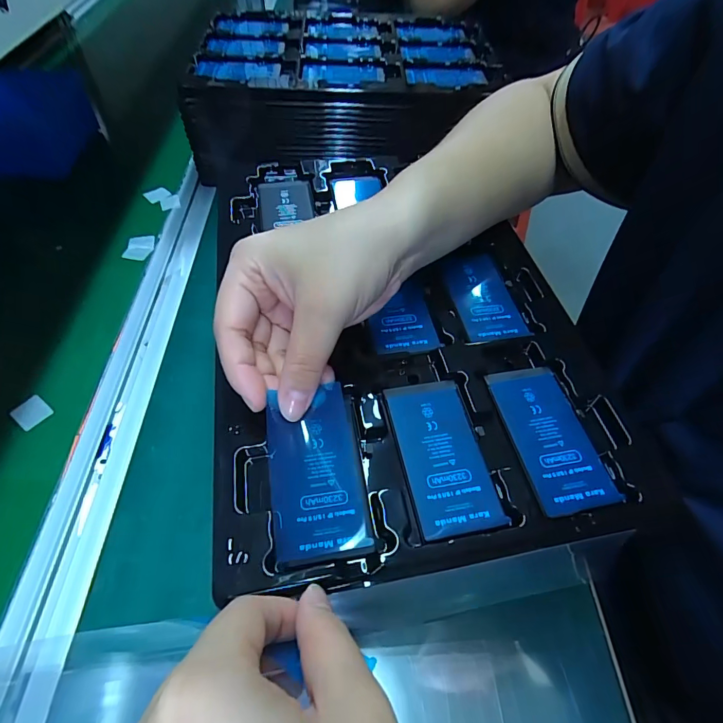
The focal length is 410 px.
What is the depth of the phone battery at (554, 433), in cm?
22.9
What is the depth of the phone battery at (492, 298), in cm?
28.8
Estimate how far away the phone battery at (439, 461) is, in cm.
22.1
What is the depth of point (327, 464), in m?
0.21
